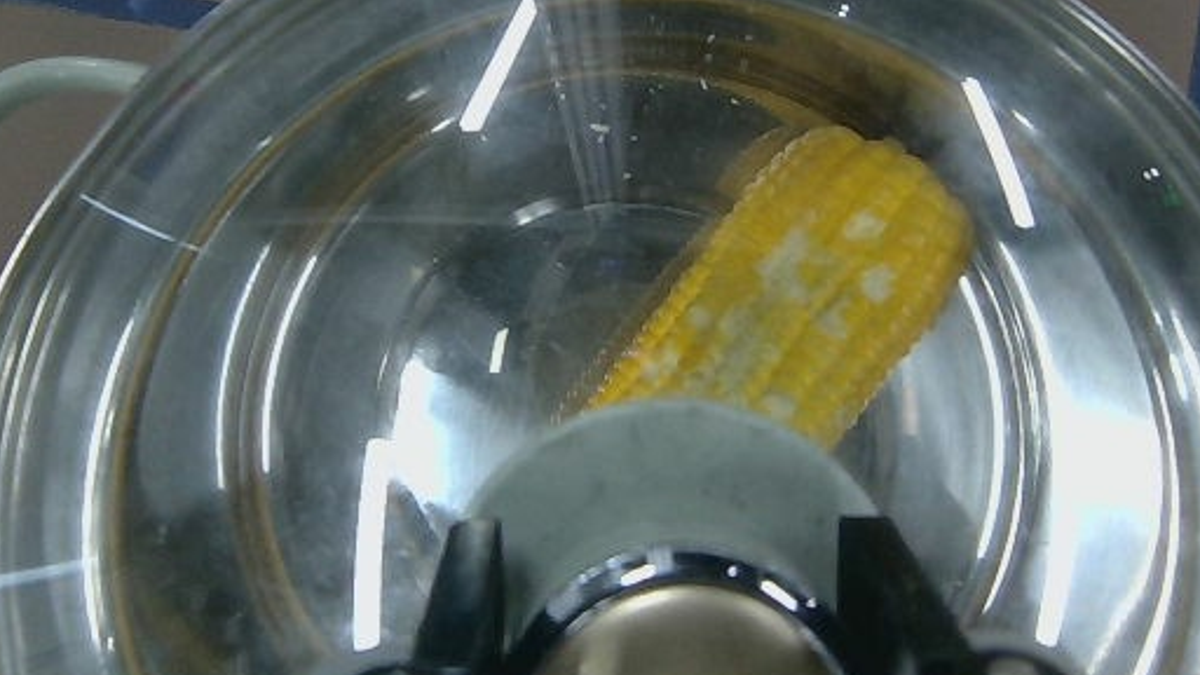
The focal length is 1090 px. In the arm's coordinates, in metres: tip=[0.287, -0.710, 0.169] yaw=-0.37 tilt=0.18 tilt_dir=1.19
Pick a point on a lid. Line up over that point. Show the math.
Lid: pixel (336, 266)
Spot straight below the gripper: (668, 577)
Gap right in the picture ≈ -0.071 m
Gap up in the picture ≈ 0.048 m
Picture right, in the arm's axes = (cos(yaw), sin(yaw)) = (cos(-0.37), sin(-0.37)) = (0.932, -0.362)
Picture up, in the arm's axes = (-sin(yaw), cos(yaw)) = (0.362, 0.932)
Move = gap right × picture right + gap up × picture up = -0.071 × (0.932, -0.362) + 0.048 × (0.362, 0.932) = (-0.049, 0.070) m
Target = tip + move = (0.287, -0.710) + (-0.049, 0.070) = (0.238, -0.640) m
Distance to move = √((-0.049)² + 0.070²) = 0.085 m
Lined up to begin with (within 0.02 m)? 0.085 ≥ 0.02, so no
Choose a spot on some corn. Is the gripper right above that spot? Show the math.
Corn: pixel (835, 256)
Spot straight below the gripper: (668, 577)
Gap right in the picture ≈ 0.041 m
Gap up in the picture ≈ 0.046 m
Picture right, in the arm's axes = (cos(yaw), sin(yaw)) = (cos(-0.37), sin(-0.37)) = (0.932, -0.362)
Picture up, in the arm's axes = (-sin(yaw), cos(yaw)) = (0.362, 0.932)
Move = gap right × picture right + gap up × picture up = 0.041 × (0.932, -0.362) + 0.046 × (0.362, 0.932) = (0.055, 0.028) m
Target = tip + move = (0.287, -0.710) + (0.055, 0.028) = (0.342, -0.682) m
Distance to move = √(0.055² + 0.028²) = 0.062 m
Lined up (within 0.02 m)? 0.062 ≥ 0.02, so no
